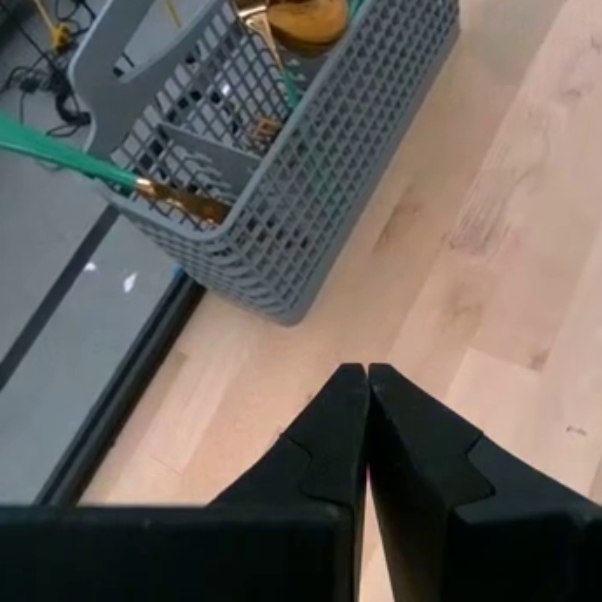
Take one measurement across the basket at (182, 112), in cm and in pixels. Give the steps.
Actual size ~ 22.3 cm
Edges: (103, 9), (387, 162)
Size in the image = sqrt((387 - 103)**2 + (162 - 9)**2) = 323 px
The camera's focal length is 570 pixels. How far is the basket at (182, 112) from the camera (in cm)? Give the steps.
Distance from the camera = focal length * actual size / size in the image = 570 * 22.3 / 323 = 39.4 cm
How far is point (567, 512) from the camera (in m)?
0.041
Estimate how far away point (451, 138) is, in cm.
44.6
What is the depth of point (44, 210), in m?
1.888
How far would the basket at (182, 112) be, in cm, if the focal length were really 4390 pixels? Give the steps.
Distance from the camera = focal length * actual size / size in the image = 4390 * 22.3 / 323 = 303.1 cm
